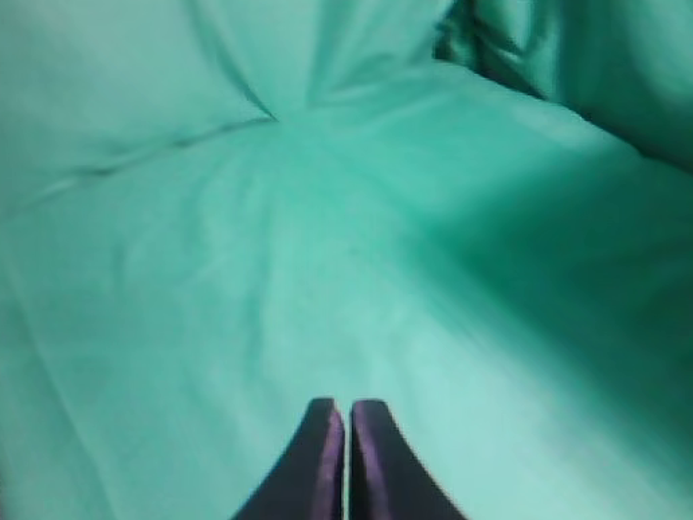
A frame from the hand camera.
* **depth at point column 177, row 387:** 59 cm
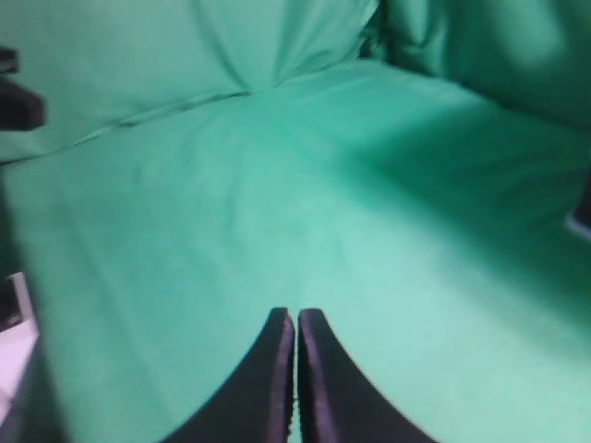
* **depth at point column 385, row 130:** 76 cm
